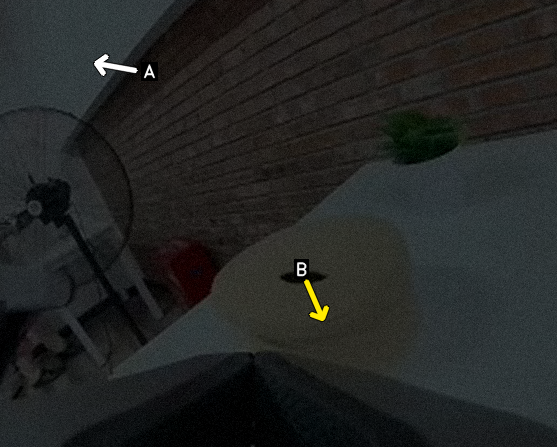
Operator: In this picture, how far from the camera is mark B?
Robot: 0.26 m
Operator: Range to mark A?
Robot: 1.34 m
